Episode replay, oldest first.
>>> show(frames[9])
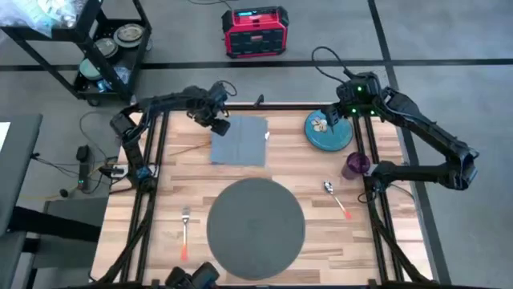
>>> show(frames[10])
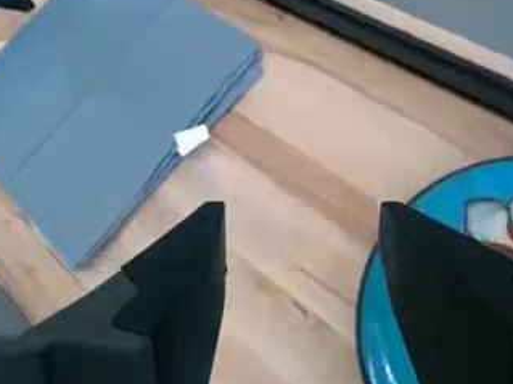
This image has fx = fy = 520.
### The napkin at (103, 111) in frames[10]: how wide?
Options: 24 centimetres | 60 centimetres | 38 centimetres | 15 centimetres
24 centimetres

